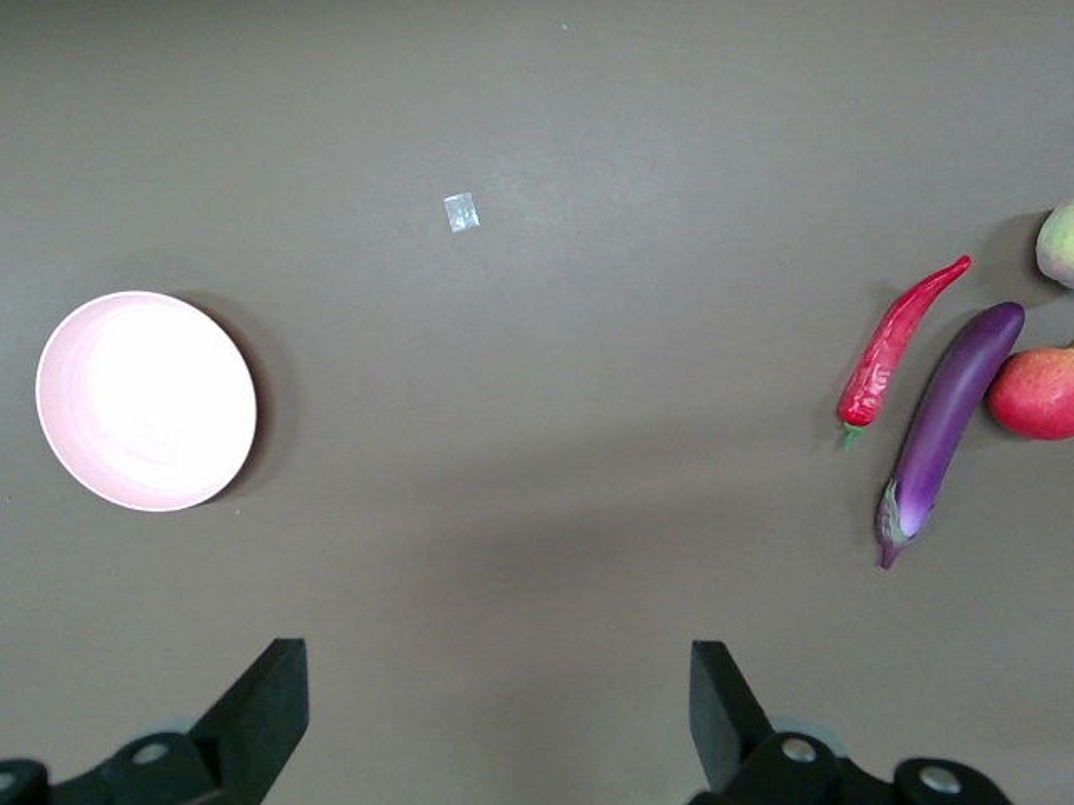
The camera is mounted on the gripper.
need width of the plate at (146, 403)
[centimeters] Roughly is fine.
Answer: About 19 cm.
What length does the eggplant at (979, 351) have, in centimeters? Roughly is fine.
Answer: About 22 cm.
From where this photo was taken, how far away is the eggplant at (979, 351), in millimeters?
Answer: About 524 mm.
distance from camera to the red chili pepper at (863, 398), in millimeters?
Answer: About 545 mm.
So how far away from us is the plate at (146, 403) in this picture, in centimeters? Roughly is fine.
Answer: About 59 cm.
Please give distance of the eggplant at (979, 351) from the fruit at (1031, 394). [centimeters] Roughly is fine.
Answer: About 6 cm.
